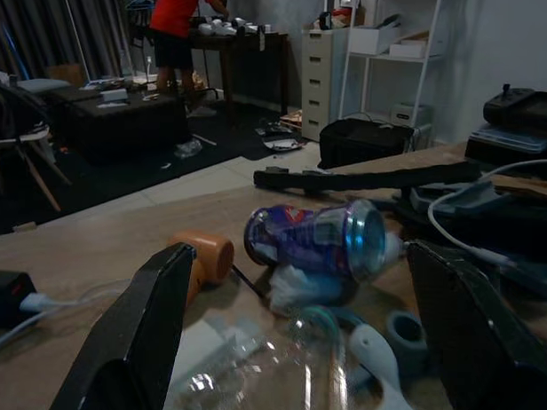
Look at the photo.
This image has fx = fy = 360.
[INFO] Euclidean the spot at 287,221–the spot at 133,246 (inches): 6.1
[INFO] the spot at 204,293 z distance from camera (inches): 11.6
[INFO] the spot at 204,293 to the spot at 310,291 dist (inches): 3.5
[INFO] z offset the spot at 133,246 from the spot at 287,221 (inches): 1.9
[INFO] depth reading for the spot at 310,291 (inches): 10.5
